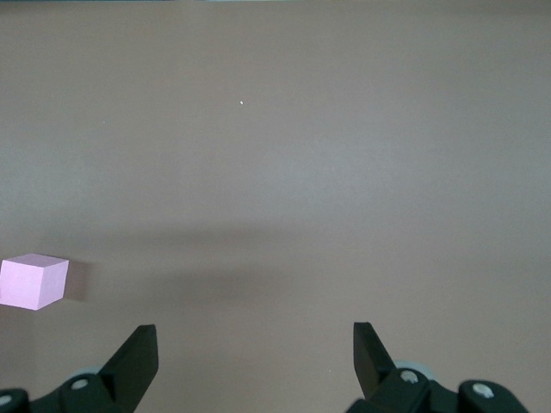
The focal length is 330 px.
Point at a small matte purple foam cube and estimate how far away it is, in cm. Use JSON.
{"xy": [31, 277], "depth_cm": 47.1}
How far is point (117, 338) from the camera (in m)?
0.533
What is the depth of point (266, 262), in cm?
53.0
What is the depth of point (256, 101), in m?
0.525
